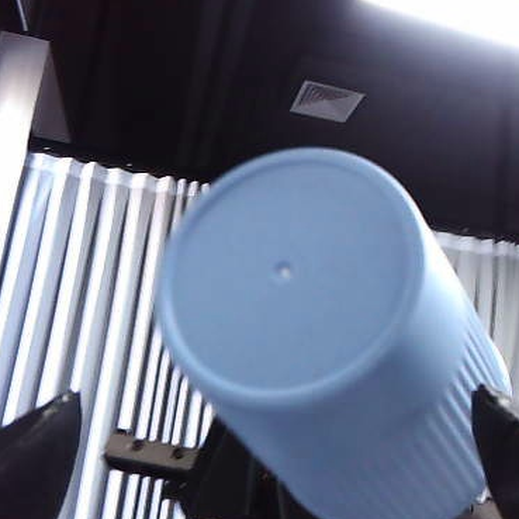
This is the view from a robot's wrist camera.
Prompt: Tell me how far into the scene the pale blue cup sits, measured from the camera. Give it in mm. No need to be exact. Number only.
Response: 149

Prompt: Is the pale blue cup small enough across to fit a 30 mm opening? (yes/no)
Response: no

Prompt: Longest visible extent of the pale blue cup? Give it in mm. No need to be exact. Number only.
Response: 108

